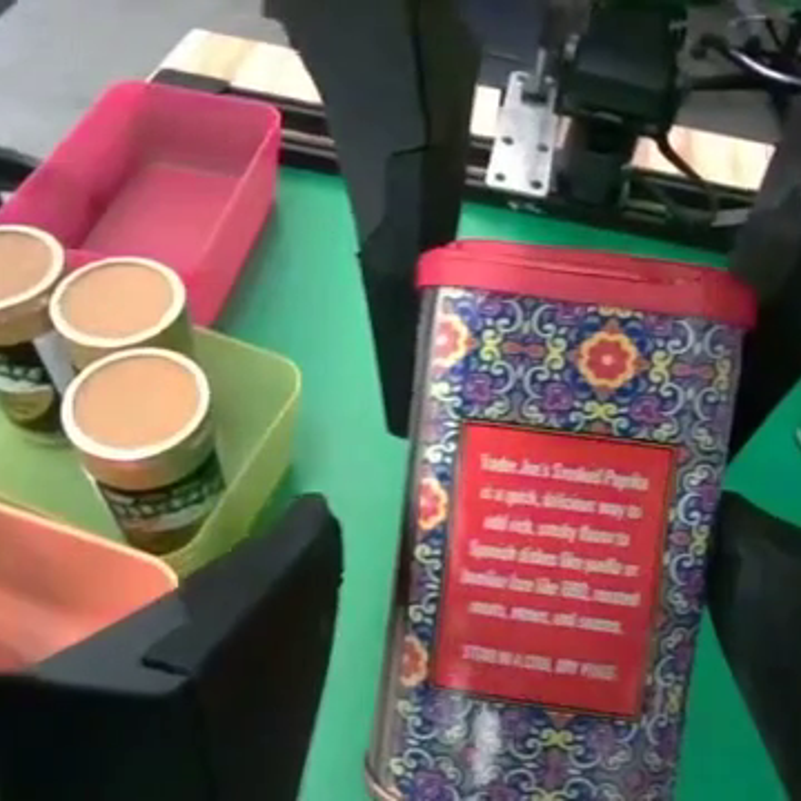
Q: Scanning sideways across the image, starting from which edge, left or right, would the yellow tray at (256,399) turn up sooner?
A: left
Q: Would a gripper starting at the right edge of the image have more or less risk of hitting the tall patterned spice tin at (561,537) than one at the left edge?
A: more
